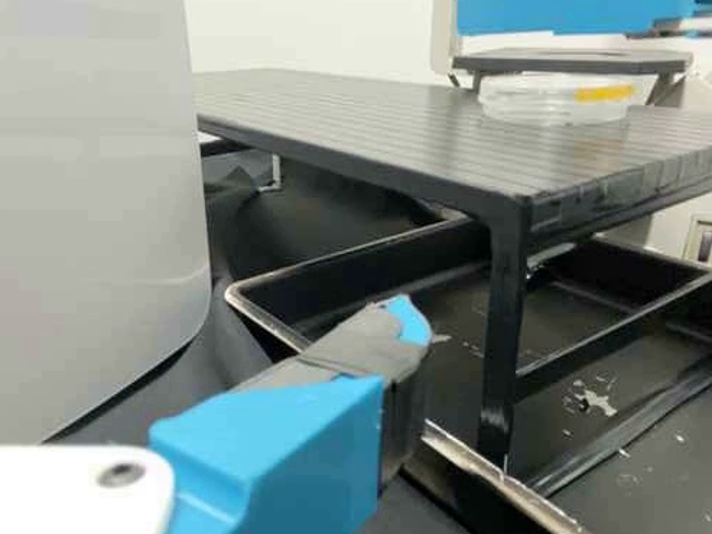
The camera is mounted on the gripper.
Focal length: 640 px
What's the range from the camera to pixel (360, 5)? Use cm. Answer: 83.1 cm
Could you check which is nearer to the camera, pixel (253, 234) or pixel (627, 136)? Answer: pixel (627, 136)
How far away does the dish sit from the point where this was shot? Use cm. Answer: 33.0 cm
